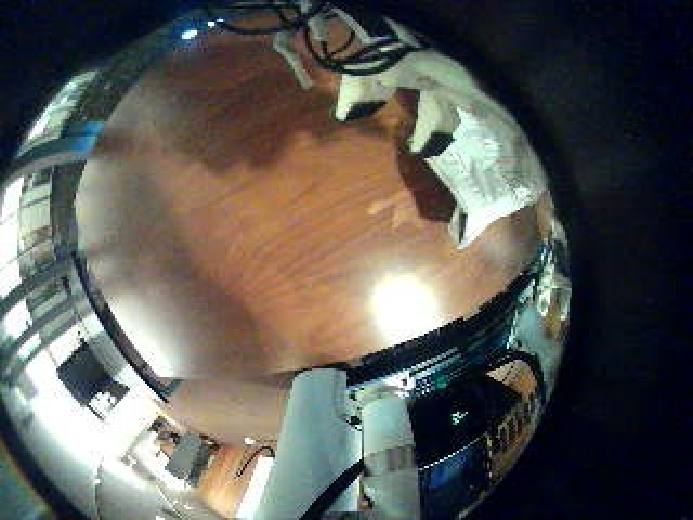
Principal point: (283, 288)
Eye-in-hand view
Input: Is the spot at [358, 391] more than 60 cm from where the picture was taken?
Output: No.
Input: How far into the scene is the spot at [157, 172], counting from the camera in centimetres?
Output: The camera sees the spot at [157, 172] at a depth of 13.7 cm.
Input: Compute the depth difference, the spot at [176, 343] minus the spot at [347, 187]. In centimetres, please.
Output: The depth of the spot at [176, 343] minus the depth of the spot at [347, 187] comes out to 13.8 cm.
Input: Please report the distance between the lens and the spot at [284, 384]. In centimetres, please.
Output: The distance from the camera to the spot at [284, 384] comes out to 141.5 cm.
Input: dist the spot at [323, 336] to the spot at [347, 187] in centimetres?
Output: In the real scene, the spot at [323, 336] and the spot at [347, 187] are separated by 15.2 cm, point to point.
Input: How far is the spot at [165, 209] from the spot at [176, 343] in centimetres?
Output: The direct distance between the spot at [165, 209] and the spot at [176, 343] works out to 22.4 cm.
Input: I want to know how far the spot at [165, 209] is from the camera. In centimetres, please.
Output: The spot at [165, 209] appears at a camera distance of 15.5 cm.
